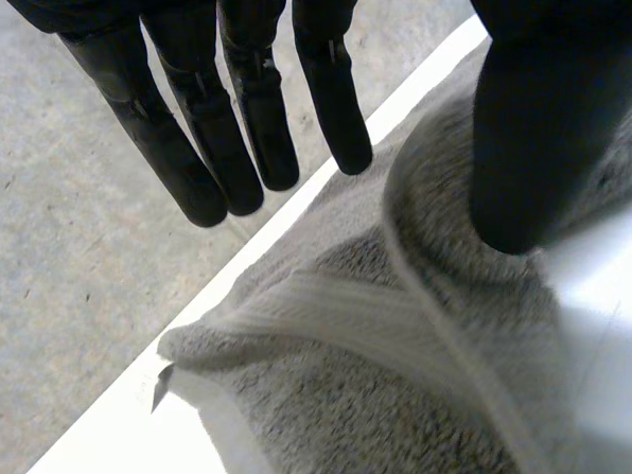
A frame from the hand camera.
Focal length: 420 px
Range to the surface at <109, 269>? Reply in plain English. Its depth is about 21.6 inches.
Say the depth of the surface at <306, 170>. Reply in plain English. That's 27.4 inches.
how far away is the surface at <136, 366> from the camera in this shot
Reply in plain English. Roughly 20.6 inches from the viewpoint.
I'd like to know the distance between the surface at <292, 110> and the surface at <109, 269>. Reply in plain English. Estimated: 14.7 inches.
